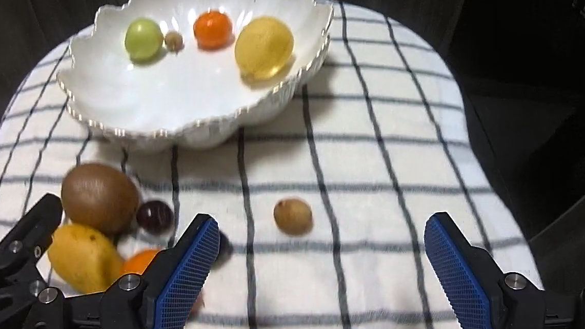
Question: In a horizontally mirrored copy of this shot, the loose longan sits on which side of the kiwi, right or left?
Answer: left

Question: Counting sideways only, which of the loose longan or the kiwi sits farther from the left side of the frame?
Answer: the loose longan

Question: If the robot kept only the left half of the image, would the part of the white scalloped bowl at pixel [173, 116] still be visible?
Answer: yes

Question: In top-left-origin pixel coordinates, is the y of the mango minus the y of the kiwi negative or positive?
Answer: positive

